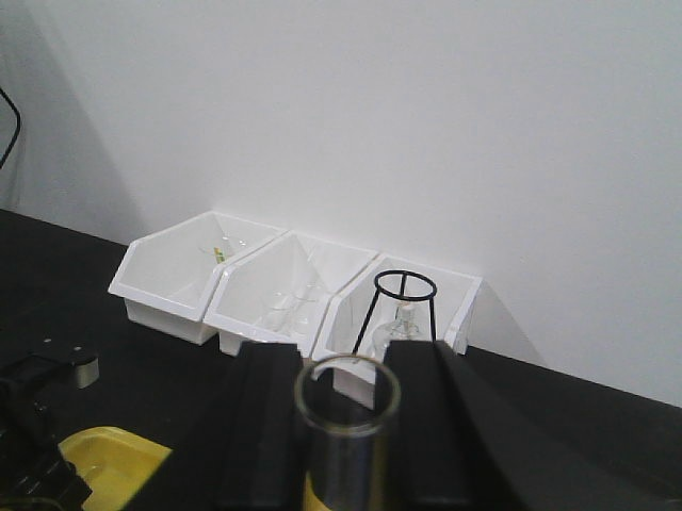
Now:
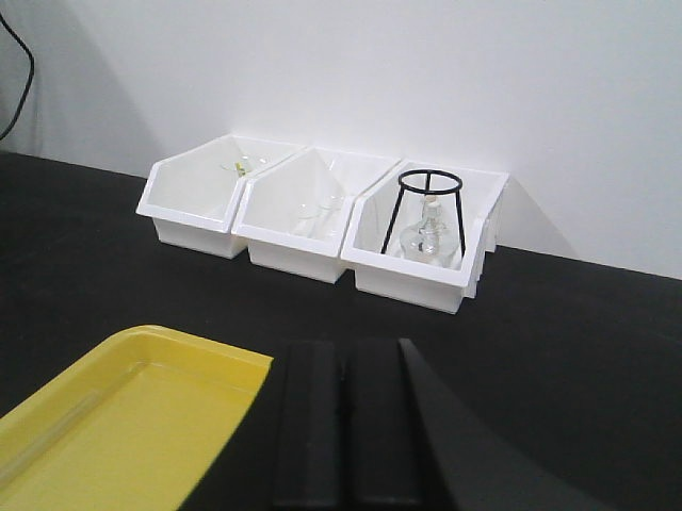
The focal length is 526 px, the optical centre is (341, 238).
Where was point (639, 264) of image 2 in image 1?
[604, 378]
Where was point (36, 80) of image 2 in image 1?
[21, 138]
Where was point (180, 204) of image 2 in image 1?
[154, 282]
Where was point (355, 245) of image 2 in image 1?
[327, 346]
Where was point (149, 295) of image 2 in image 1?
[112, 384]
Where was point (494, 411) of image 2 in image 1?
out of view
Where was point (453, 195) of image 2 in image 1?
[427, 302]
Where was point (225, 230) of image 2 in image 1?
[197, 318]
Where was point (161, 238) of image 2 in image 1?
[130, 318]
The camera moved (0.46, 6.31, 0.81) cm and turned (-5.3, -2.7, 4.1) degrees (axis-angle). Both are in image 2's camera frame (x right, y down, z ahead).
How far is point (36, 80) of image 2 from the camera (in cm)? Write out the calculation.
Match in image 1: (21, 138)
Lens distortion: small
Without the rotation = (21, 138) rotated by (5.3, 2.7, -4.1) degrees = (40, 112)
Shift in y = 112 - 80 = 32 px
Pixels from centre = 112 - 238 = -126 px
Depth = (focal length * move down - pixels from centre * move ahead) / shift = (526 * 6.31 - (-126) * 0.81) / 32 = (3319.06 - (-102.06)) / 32 = 3421.12 / 32 = 106.9 cm
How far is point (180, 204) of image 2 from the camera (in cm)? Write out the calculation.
Match in image 1: (154, 282)
Lens distortion: small
Without the rotation = (154, 282) rotated by (5.3, 2.7, -4.1) degrees = (184, 245)
Shift in y = 245 - 204 = 41 px
Pixels from centre = 245 - 238 = 7 px
Depth = (focal length * move down - pixels from centre * move ahead) / shift = (526 * 6.31 - 7 * 0.81) / 41 = (3319.06 - 5.67) / 41 = 3313.39 / 41 = 80.8 cm
